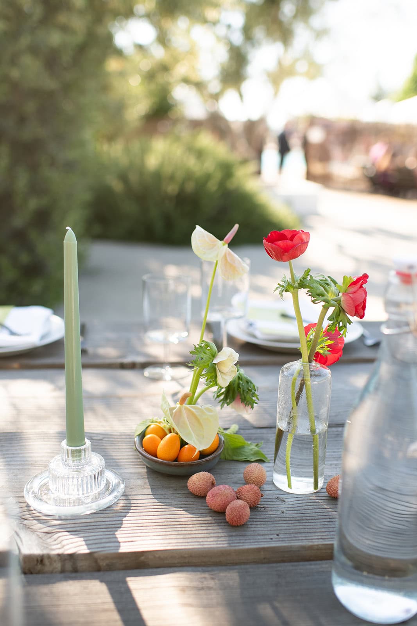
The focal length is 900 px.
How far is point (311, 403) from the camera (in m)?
1.026
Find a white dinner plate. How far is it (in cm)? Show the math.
Position in the image: (281, 345)
Opposite edges: (228, 332), (357, 337)
Size in pixels = √((357 - 228)² + (337 - 332)²) = 129 px
Physical size ≈ 23.5 cm
Distance from the camera = focal length · physical size / size in pixels = 900 · 23.5 / 129 = 164.0 cm
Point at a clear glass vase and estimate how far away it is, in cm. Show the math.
Position in the image: (302, 427)
Opposite edges: (297, 492), (306, 363)
Size in pixels = √((306 - 297)² + (492 - 363)²) = 129 px
Physical size ≈ 14.9 cm
Distance from the camera = focal length · physical size / size in pixels = 900 · 14.9 / 129 = 104.0 cm
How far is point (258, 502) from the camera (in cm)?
102.0
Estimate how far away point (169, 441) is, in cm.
107.7
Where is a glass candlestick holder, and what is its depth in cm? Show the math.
Position in the image: (74, 484)
Opposite edges: (25, 494), (120, 476)
Size in pixels = √((120 - 25)² + (494 - 476)²) = 97 px
Physical size ≈ 11.0 cm
Distance from the camera = focal length · physical size / size in pixels = 900 · 11.0 / 97 = 102.1 cm
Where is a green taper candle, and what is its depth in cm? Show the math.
Position in the image: (73, 344)
Opposite edges: (69, 228), (75, 446)
Size in pixels = √((75 - 69)² + (446 - 228)²) = 218 px
Physical size ≈ 23.0 cm
Distance from the camera = focal length · physical size / size in pixels = 900 · 23.0 / 218 = 95.0 cm
